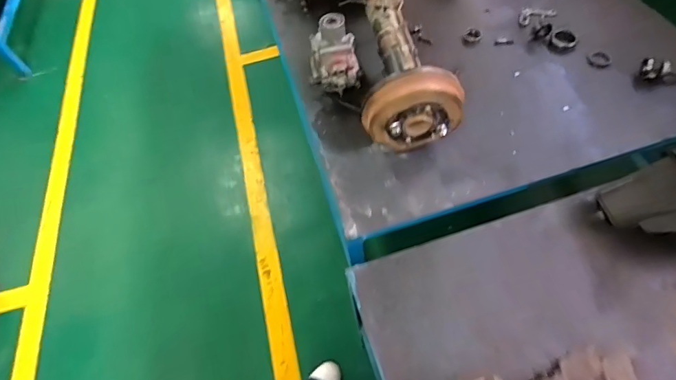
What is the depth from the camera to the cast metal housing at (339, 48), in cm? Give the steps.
Opposite edges: (324, 14), (340, 94)
Real size parallel to the image plane: about 23.0 cm
Apparent size = sqrt((340 - 324)^2 + (94 - 14)^2) = 82 px
Focal length: about 420 px
Distance from the camera = focal length * real size / apparent size = 420 * 23.0 / 82 = 117.8 cm
